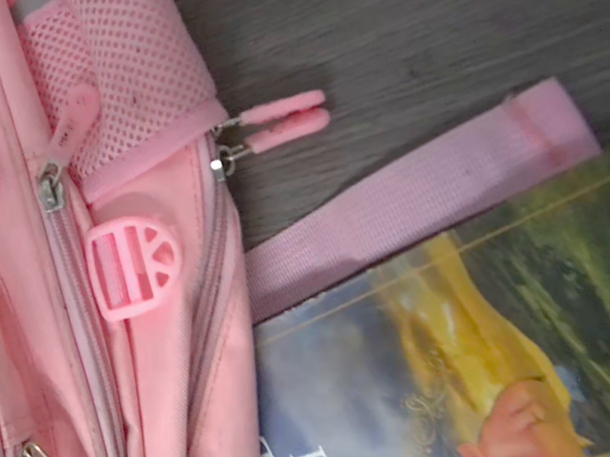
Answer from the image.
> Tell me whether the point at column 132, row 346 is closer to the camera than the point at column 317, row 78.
Yep.
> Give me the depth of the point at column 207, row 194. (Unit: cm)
17.8
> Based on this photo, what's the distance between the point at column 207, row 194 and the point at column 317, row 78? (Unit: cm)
6.0
